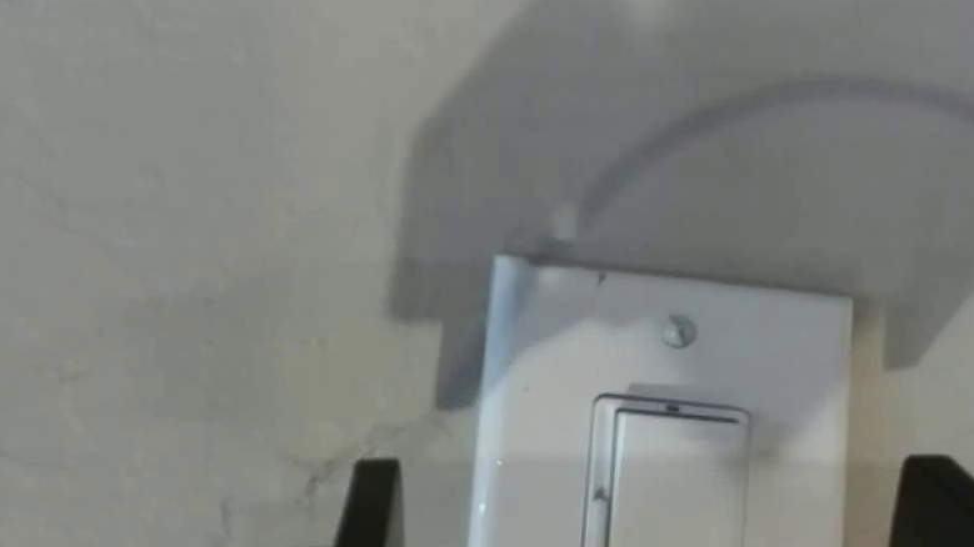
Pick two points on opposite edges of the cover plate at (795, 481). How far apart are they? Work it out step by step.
Real span ≈ 7.8 cm
Opposite edges: (474, 472), (846, 498)
Apparent span = √((846 - 474)² + (498 - 472)²) = 373 px
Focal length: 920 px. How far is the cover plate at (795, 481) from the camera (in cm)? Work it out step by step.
Distance = focal length × real span / apparent span = 920 × 7.8 / 373 = 19.2 cm
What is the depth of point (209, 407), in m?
0.187
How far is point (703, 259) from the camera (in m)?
0.200
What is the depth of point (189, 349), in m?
0.188
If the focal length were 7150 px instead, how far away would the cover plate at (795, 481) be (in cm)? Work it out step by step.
Distance = focal length × real span / apparent span = 7150 × 7.8 / 373 = 149.5 cm
